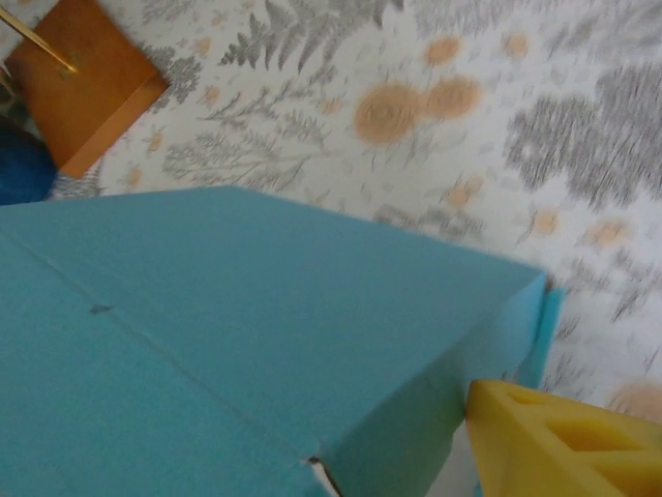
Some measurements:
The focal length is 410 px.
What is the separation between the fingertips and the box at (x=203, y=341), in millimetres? 34 millimetres
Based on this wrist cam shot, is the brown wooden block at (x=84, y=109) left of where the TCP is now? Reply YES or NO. YES
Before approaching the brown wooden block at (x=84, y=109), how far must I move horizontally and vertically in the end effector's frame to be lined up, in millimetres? 223 millimetres to the left, 33 millimetres up
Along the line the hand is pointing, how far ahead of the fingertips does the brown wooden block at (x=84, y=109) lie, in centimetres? 31.0 centimetres
